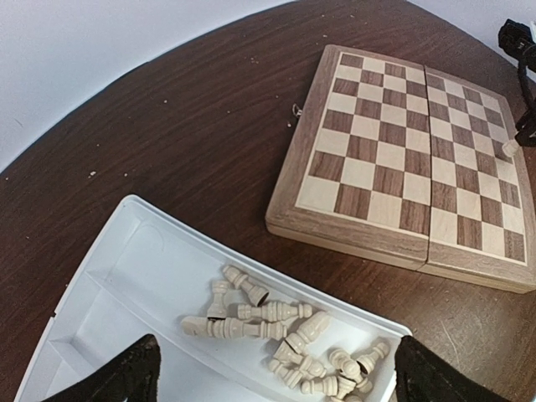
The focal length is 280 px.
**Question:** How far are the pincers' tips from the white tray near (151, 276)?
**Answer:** About 18.7 cm.

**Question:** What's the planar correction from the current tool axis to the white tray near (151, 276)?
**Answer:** 11.8 cm left / 6.9 cm down.

